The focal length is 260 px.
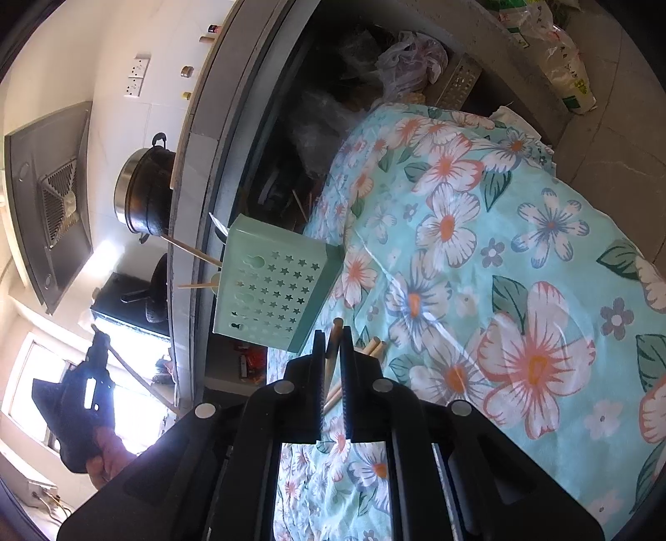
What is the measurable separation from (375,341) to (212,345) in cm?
108.2

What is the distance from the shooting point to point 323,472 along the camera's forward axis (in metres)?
0.208

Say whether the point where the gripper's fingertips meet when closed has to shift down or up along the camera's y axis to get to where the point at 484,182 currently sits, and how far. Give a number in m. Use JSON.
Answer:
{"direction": "up", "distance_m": 0.099}

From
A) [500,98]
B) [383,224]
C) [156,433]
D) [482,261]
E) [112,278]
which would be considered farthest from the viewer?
[156,433]

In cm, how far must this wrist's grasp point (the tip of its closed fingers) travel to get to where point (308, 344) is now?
22.8

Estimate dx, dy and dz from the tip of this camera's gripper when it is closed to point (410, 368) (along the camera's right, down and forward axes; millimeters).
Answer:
(54, 27, 32)

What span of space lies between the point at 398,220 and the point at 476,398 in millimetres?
165

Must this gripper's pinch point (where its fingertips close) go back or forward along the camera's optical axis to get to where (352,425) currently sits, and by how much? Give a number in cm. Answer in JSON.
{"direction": "back", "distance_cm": 5.9}

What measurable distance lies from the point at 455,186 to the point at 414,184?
5.4 cm

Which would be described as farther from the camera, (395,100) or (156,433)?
(156,433)

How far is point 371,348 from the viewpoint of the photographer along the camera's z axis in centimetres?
20.0

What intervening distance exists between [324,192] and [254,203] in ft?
1.621

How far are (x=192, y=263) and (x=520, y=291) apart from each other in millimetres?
564

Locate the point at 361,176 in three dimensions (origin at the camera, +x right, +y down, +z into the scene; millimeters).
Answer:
(42, -129, 316)

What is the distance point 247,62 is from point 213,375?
43.12 inches

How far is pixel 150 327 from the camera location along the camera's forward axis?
1.043 m

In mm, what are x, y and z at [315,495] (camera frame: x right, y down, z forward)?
(-16, 242, 203)

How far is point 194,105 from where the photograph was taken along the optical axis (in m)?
0.303

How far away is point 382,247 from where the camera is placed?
23.6 cm

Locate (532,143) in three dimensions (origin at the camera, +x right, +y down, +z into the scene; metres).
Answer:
(0.343, -0.223, 0.289)

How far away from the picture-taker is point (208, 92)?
0.294m

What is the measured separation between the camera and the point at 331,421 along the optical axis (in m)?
0.236

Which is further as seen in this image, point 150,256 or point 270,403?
point 150,256

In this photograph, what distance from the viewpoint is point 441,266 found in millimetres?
165

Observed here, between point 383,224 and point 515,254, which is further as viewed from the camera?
point 383,224

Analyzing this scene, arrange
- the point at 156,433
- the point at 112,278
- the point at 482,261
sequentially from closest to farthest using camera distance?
the point at 482,261
the point at 112,278
the point at 156,433

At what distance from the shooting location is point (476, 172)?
0.153 m
